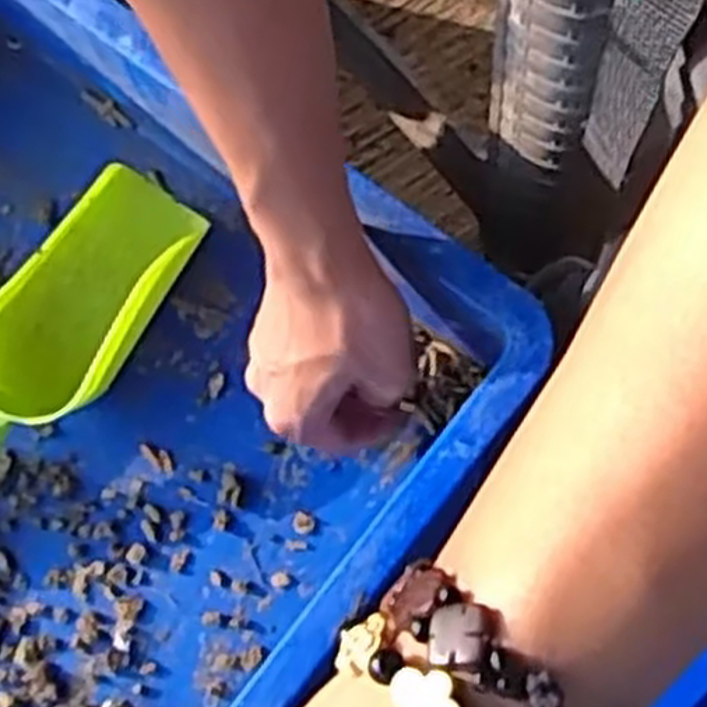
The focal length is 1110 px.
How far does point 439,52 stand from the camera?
0.906m

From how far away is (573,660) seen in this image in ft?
0.546

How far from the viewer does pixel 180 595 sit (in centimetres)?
59.9

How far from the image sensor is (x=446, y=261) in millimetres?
503

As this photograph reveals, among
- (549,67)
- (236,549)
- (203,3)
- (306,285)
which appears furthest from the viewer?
(236,549)

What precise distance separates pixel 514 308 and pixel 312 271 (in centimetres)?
9.5

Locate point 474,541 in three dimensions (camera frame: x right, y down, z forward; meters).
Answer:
(0.020, 0.032, 0.186)

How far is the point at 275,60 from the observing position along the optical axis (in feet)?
1.307

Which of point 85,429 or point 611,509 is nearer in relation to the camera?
point 611,509

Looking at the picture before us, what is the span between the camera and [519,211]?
66.8 centimetres

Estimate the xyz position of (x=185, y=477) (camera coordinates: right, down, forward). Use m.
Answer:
(-0.092, 0.068, 0.614)

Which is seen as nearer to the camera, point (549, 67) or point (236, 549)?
point (549, 67)

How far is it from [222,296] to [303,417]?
0.145 metres

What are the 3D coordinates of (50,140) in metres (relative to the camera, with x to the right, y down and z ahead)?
(-0.176, -0.124, 0.675)

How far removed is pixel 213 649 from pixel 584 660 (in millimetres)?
451

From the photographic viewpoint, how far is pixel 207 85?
0.402 meters

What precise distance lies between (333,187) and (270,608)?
0.823ft

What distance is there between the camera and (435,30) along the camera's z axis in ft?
2.991

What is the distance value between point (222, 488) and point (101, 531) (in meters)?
0.071

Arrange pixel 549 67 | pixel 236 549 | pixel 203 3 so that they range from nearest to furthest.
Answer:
pixel 203 3 < pixel 549 67 < pixel 236 549

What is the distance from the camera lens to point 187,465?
0.615 metres

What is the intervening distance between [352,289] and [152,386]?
19.6 centimetres

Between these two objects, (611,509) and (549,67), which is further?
(549,67)
